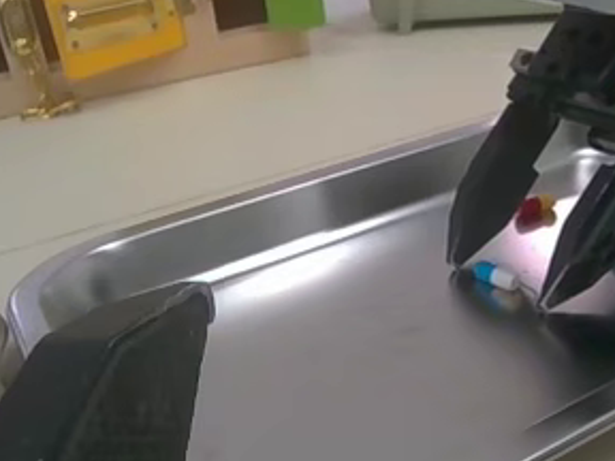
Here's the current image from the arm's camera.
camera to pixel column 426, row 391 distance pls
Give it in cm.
25.2 cm

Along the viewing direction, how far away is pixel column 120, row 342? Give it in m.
0.079 m

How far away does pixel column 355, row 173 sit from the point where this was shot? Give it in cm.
38.2 cm

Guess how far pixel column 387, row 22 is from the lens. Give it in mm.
795 mm

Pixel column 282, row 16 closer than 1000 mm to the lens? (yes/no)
yes

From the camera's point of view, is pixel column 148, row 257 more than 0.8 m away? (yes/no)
no

